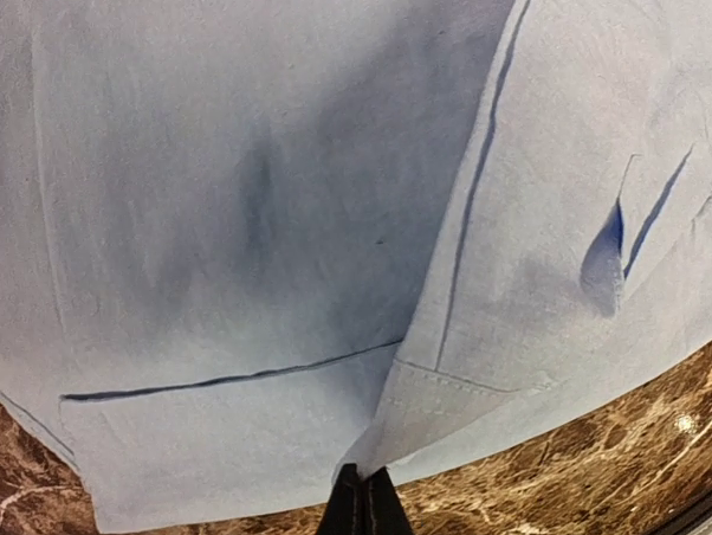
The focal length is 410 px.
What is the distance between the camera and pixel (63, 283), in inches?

Around 5.7 in.

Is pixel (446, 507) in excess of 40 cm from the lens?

No.

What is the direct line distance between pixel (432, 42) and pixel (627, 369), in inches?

Around 6.9 in.

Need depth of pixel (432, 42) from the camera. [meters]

Around 0.137 m.

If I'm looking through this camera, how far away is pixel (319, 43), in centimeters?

Around 13.7 cm.

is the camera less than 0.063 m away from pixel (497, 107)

No.

